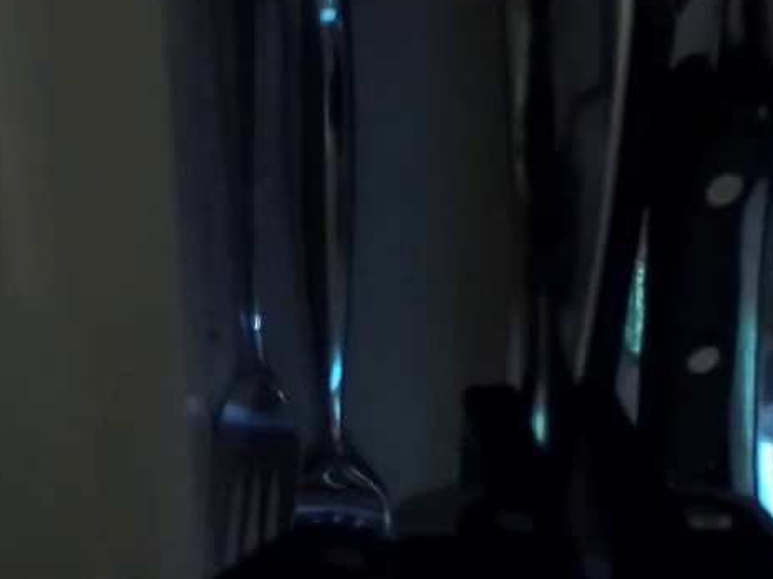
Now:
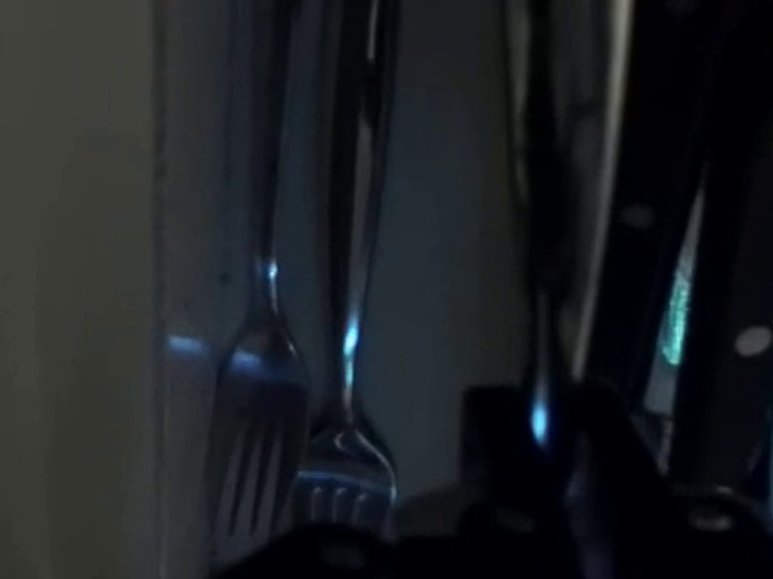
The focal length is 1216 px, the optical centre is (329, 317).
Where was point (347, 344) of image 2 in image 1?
[333, 380]
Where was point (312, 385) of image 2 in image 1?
[302, 427]
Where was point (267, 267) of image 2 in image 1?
[252, 321]
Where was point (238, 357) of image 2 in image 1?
[228, 410]
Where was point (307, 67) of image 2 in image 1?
[273, 139]
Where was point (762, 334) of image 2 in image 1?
[710, 353]
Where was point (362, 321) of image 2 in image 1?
[345, 354]
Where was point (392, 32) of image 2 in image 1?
[349, 102]
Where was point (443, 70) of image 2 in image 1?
[399, 133]
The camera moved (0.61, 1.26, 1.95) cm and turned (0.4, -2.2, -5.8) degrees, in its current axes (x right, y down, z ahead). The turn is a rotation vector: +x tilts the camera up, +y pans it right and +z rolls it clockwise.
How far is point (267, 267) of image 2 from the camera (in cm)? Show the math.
Same point in image 1: (252, 321)
Lens distortion: small
With the camera's turn undone = (252, 321) rotated by (-0.4, 2.2, 5.8) degrees = (298, 324)
Parallax in y = 324 - 267 = 57 px
Pixels from centre = 324 - 317 = 7 px
Depth = (focal length * move down - pixels from centre * move ahead) / parallax = (1216 * 1.26 - 7 * 1.95) / 57 = (1532.16 - 13.65) / 57 = 1518.51 / 57 = 26.6 cm
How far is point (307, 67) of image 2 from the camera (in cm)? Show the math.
Same point in image 1: (273, 139)
Lens distortion: small
With the camera's turn undone = (273, 139) rotated by (-0.4, 2.2, 5.8) degrees = (337, 145)
Parallax in y = 145 - 67 = 78 px
Pixels from centre = 145 - 317 = -172 px
Depth = (focal length * move down - pixels from centre * move ahead) / parallax = (1216 * 1.26 - (-172) * 1.95) / 78 = (1532.16 - (-335.4)) / 78 = 1867.56 / 78 = 23.9 cm
